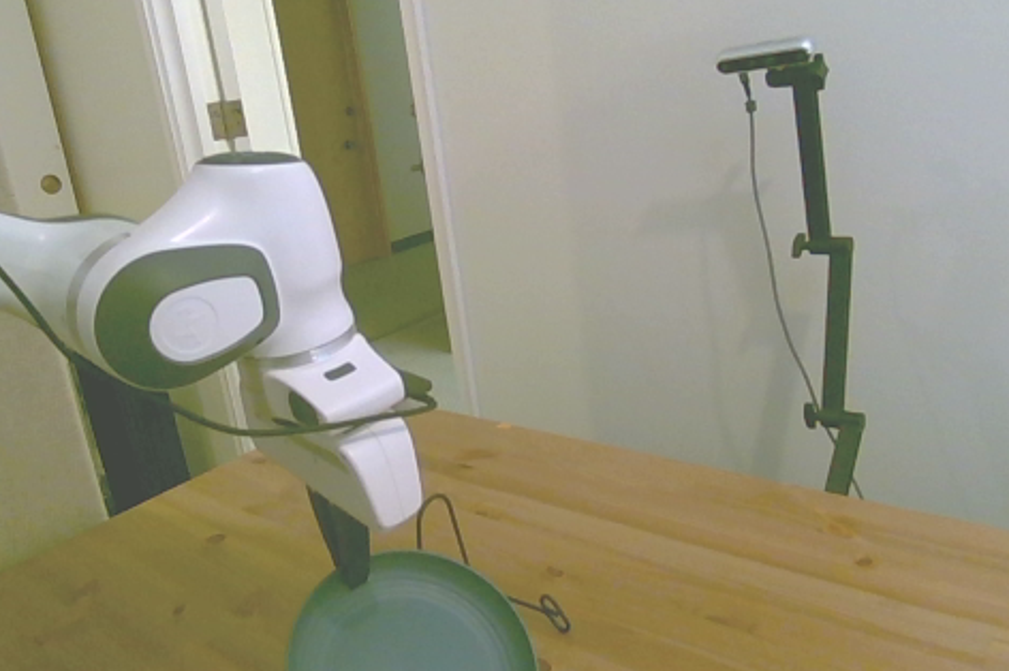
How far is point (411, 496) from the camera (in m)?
0.572
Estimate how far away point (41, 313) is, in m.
0.550
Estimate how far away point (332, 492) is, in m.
0.608
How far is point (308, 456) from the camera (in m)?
0.619
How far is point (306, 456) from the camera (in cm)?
62.2
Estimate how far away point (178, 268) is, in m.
0.488
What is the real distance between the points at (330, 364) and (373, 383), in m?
0.036
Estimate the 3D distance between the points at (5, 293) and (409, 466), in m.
0.283
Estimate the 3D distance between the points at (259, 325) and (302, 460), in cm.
15.0
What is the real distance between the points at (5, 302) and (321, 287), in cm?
20.1
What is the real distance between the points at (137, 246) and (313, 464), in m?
0.210
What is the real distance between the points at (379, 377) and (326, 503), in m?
0.139
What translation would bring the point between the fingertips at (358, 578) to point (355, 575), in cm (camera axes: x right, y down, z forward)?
0.0, -0.6, -1.3
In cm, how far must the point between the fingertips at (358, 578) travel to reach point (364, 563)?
2.0
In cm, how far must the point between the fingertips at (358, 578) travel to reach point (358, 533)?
5.3
